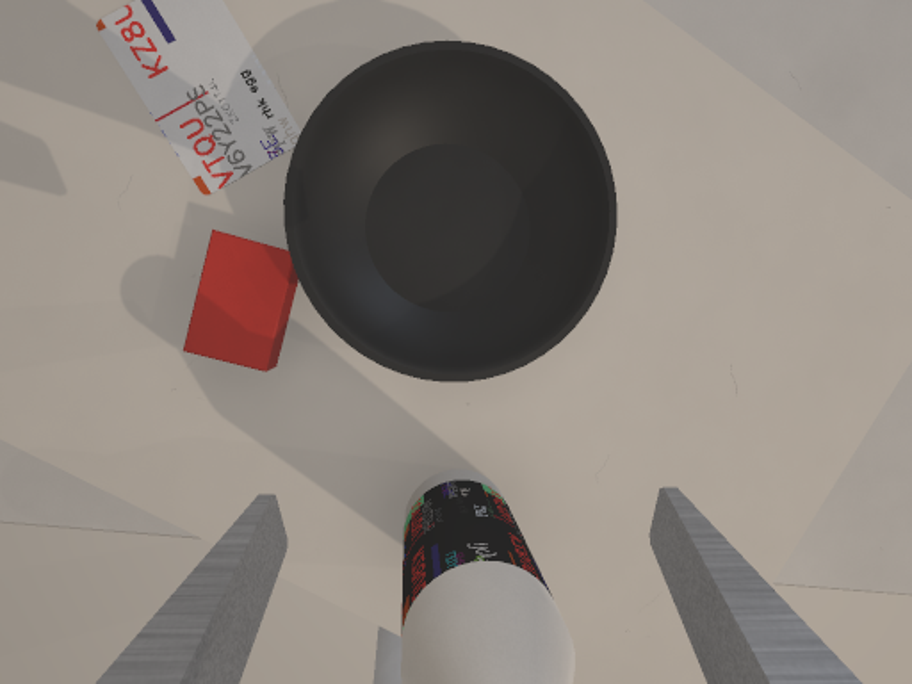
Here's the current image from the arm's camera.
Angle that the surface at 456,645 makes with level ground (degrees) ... 64
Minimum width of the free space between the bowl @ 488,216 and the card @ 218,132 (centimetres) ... 2.9
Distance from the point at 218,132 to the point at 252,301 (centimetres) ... 8.1
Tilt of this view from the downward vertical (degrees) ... 7
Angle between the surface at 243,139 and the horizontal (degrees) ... 0
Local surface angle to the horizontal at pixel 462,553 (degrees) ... 90
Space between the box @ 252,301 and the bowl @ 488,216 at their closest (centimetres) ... 1.0
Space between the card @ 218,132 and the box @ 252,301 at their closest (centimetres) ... 1.9
